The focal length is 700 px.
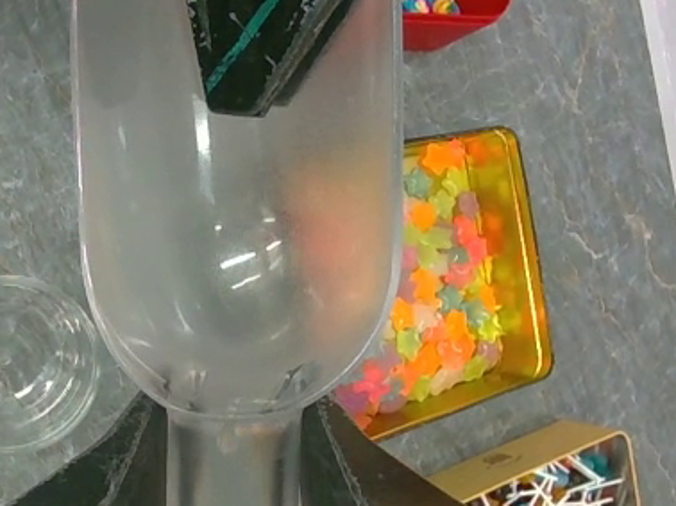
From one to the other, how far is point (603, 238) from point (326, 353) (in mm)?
504

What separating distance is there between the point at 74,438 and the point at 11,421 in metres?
0.04

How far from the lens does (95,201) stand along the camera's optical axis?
131mm

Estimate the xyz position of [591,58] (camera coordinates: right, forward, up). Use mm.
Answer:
(197, 590, 153)

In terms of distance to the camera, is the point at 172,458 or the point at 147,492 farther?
the point at 172,458

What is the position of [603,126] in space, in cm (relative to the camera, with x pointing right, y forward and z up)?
(20.9, 59.4, 10.0)

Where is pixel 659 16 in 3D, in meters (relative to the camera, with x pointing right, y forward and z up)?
(0.261, 0.624, 0.193)

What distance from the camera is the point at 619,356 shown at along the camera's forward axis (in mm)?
595

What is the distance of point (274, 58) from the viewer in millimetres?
136

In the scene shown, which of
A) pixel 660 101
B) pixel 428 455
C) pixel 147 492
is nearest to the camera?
pixel 147 492

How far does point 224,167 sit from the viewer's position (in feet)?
0.46

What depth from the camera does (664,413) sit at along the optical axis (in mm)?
621

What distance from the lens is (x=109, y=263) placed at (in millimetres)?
130

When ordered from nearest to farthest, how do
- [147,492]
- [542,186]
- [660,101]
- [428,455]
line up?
[147,492]
[428,455]
[542,186]
[660,101]

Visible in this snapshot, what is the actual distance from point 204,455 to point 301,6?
0.08m

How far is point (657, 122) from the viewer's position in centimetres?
62.8

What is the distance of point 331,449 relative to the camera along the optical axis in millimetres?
102

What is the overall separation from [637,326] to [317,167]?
0.54 meters

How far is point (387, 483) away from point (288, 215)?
0.06 m

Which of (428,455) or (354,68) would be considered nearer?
(354,68)

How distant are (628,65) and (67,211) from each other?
1.541 feet

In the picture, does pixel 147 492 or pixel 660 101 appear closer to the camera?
pixel 147 492

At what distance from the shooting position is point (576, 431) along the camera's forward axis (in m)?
0.53
